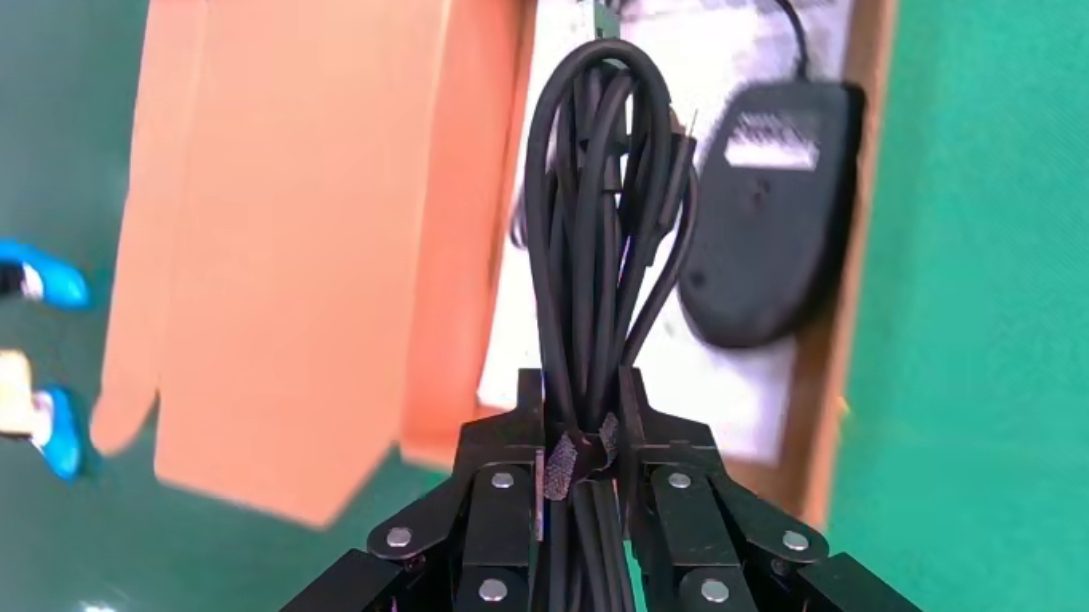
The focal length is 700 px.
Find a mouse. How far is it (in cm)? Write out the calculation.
Position in the image: (764, 212)
Endpoints: (746, 348), (804, 34)
Span in the image = √((804 − 746)² + (348 − 34)²) = 319 px
True span ≈ 12.3 cm
Distance = focal length × true span ÷ span in the image = 700 × 12.3 ÷ 319 = 27.0 cm
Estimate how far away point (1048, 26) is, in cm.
22.5
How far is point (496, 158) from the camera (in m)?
0.323
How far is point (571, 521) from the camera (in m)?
0.158
